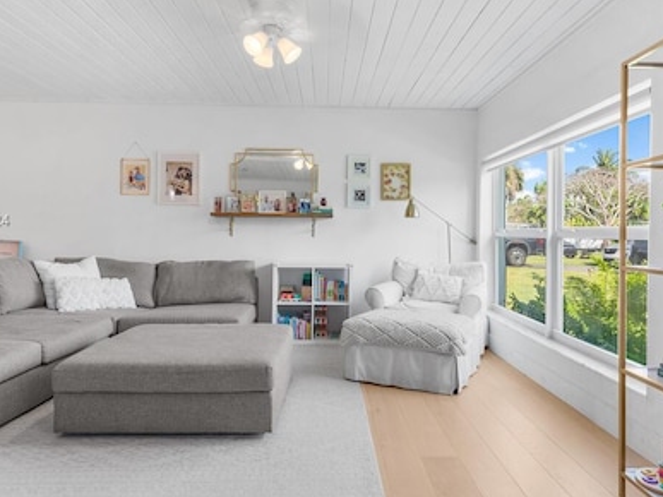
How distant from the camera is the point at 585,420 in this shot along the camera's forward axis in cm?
308

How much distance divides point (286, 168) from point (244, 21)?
228 cm

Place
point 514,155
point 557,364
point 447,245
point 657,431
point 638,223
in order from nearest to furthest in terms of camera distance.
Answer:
point 657,431
point 638,223
point 557,364
point 514,155
point 447,245

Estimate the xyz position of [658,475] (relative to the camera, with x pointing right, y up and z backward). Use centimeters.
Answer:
(125, -86, -203)

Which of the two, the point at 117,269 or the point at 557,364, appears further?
the point at 117,269

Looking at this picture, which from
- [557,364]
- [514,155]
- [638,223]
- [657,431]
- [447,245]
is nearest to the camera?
[657,431]

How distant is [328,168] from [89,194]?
7.89ft

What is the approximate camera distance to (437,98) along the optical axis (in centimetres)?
493

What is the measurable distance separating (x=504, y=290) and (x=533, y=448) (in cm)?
255

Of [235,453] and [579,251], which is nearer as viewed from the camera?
[235,453]

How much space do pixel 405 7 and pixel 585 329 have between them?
96.4 inches

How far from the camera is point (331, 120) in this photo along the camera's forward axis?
17.5 ft

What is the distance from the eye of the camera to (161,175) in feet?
17.5

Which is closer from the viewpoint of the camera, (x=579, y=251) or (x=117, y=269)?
(x=579, y=251)

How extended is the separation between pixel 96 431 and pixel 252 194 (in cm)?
296

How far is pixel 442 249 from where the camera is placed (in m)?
5.37

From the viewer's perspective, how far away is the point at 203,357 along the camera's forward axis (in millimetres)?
2805

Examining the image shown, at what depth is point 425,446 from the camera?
8.91 feet

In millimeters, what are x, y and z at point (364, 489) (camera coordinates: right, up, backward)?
(138, -996, -2244)

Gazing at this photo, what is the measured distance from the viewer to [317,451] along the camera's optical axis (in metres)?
2.61

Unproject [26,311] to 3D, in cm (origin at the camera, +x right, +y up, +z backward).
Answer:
(-248, -50, -438)

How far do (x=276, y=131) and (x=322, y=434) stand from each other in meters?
3.36

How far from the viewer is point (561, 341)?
3.88m
